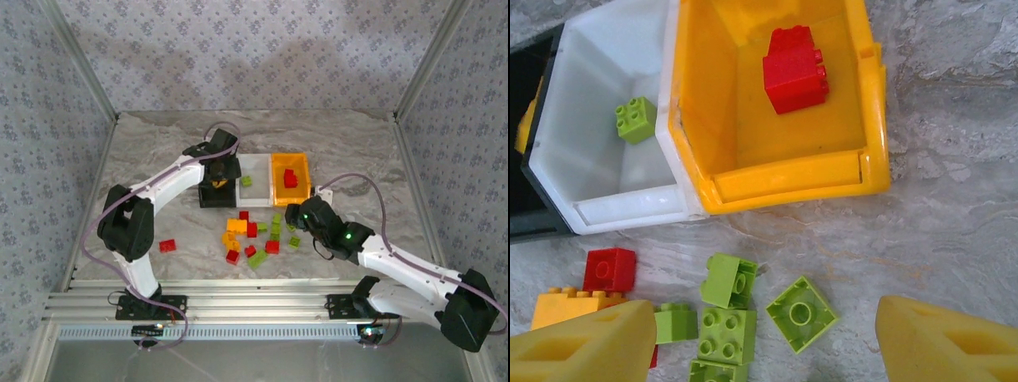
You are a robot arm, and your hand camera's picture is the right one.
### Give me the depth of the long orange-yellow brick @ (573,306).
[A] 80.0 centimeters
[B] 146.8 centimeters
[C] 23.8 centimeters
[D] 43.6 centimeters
[C] 23.8 centimeters

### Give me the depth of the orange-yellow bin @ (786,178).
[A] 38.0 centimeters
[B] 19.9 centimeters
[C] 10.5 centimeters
[B] 19.9 centimeters

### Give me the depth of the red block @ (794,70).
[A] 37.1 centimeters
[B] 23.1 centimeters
[B] 23.1 centimeters

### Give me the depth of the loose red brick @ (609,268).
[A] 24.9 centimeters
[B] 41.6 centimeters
[A] 24.9 centimeters

